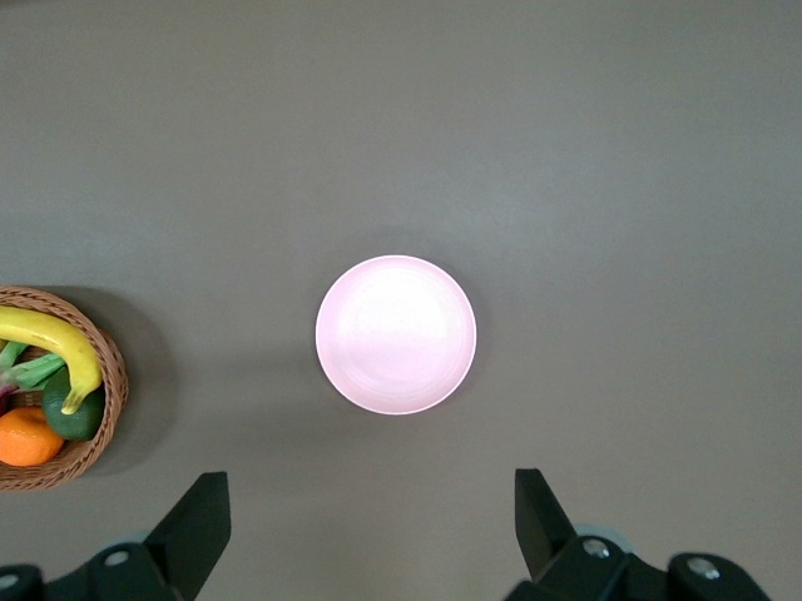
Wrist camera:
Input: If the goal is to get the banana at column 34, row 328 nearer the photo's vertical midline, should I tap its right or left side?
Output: left
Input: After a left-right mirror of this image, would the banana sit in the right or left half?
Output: right
